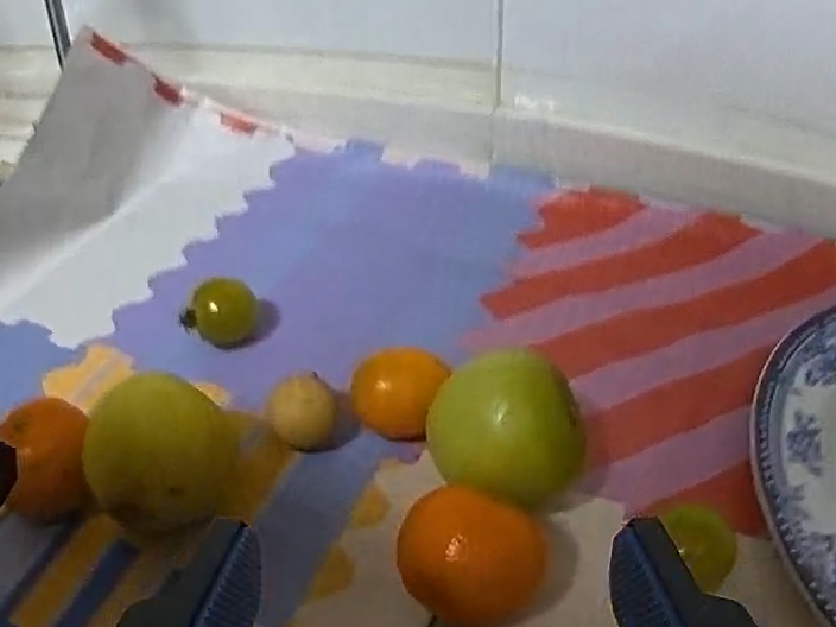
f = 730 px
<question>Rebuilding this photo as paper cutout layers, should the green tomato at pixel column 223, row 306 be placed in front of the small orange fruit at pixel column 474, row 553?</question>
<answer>No</answer>
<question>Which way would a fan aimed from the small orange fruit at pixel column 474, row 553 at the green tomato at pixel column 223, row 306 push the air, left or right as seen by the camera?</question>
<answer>Left</answer>
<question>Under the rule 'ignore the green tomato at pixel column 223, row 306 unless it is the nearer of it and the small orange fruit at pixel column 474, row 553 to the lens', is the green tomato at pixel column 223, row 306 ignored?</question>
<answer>Yes</answer>
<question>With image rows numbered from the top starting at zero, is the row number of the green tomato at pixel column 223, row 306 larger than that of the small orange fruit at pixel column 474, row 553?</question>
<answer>No</answer>
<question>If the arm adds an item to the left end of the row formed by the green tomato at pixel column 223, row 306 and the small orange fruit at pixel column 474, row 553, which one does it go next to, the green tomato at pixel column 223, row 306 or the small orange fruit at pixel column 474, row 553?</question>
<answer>The green tomato</answer>
